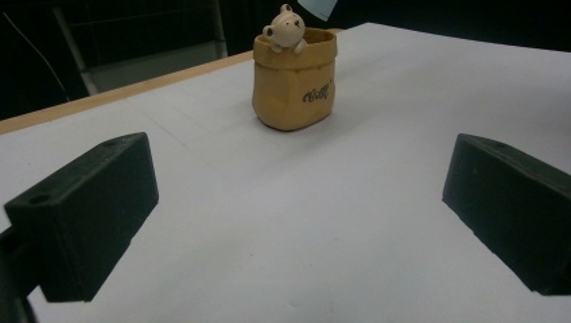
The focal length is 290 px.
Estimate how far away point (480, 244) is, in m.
0.170
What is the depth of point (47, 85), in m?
1.305
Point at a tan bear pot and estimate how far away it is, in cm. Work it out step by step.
Position in the image: (294, 77)
Opposite edges: (255, 78), (333, 80)
Span in the image = √((333 − 255)² + (80 − 78)²) = 78 px
Actual span ≈ 7.3 cm
Depth = focal length × actual span / span in the image = 290 × 7.3 / 78 = 27.1 cm
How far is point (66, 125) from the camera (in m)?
0.304
